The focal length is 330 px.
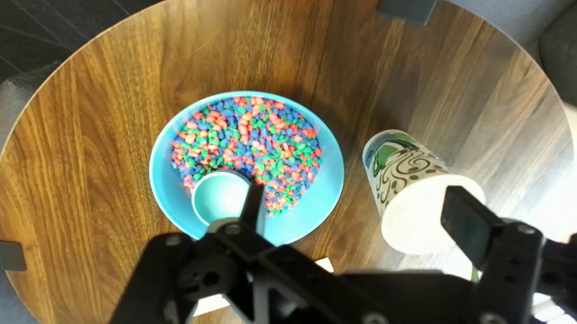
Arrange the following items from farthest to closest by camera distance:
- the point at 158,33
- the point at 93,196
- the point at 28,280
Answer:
the point at 28,280 > the point at 93,196 > the point at 158,33

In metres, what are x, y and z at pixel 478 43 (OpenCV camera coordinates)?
(0.183, -0.117, 0.324)

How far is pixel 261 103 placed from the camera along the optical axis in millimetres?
284

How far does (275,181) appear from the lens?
0.332 metres

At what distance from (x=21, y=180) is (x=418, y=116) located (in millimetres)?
431

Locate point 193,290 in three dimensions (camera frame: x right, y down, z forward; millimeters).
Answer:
(-32, 42, 110)

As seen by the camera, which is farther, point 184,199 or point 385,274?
point 184,199

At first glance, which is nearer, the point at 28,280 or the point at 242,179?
the point at 242,179

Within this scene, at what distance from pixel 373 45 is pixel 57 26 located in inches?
46.46

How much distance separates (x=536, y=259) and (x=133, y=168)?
1.173 feet

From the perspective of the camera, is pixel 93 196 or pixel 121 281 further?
pixel 121 281

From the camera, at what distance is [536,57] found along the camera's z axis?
1038 millimetres

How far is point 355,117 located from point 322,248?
0.195 metres

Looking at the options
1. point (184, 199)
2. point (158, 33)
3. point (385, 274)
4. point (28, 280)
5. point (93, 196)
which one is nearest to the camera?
point (385, 274)

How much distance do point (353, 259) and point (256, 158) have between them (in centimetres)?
24.5

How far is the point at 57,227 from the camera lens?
0.390 meters

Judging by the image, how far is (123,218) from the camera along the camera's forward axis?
39.3 cm

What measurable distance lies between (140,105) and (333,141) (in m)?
0.190

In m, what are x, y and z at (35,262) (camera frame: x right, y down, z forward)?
(-0.321, 0.125, 0.416)

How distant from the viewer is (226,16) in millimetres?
288

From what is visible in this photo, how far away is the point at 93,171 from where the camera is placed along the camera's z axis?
355 mm

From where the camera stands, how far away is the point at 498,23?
0.970m

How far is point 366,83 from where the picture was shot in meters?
0.333
